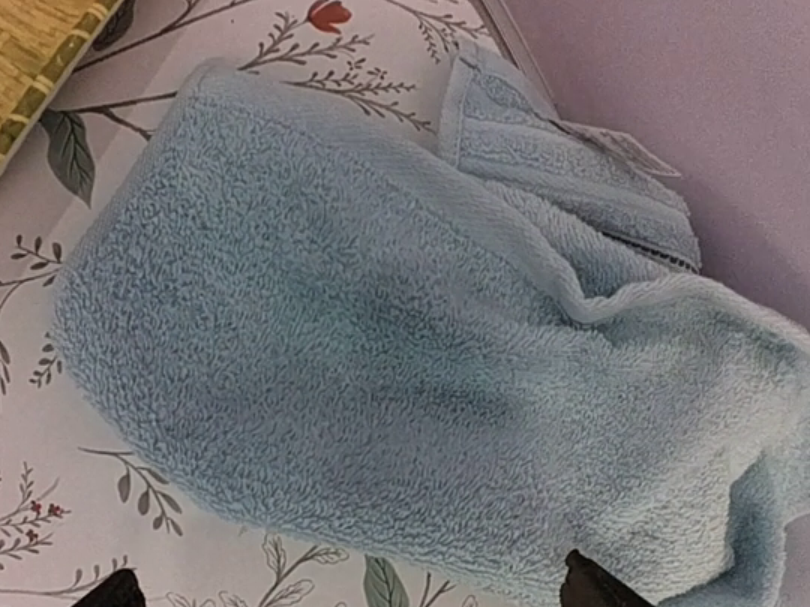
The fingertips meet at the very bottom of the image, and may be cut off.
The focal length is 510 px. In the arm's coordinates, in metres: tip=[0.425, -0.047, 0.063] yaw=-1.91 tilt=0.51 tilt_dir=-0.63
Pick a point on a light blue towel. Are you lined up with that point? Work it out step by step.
Light blue towel: at (456, 364)
Going straight down, the gripper lands at: (338, 559)
Gap right in the image: about 0.035 m
Gap up in the image: about 0.046 m
Image right, in the arm's axes = (cos(yaw), sin(yaw)) = (cos(-1.91), sin(-1.91)) = (-0.333, -0.943)
Image up, in the arm's axes = (-sin(yaw), cos(yaw)) = (0.943, -0.333)
Move = gap right * image right + gap up * image up = 0.035 * (-0.333, -0.943) + 0.046 * (0.943, -0.333) = (0.032, -0.048) m
Target = tip + move = (0.425, -0.047) + (0.032, -0.048) = (0.457, -0.095) m
Length of the move = sqrt(0.032^2 + (-0.048)^2) = 0.058 m
Lined up (within 0.02 m)? 0.058 >= 0.02, so no
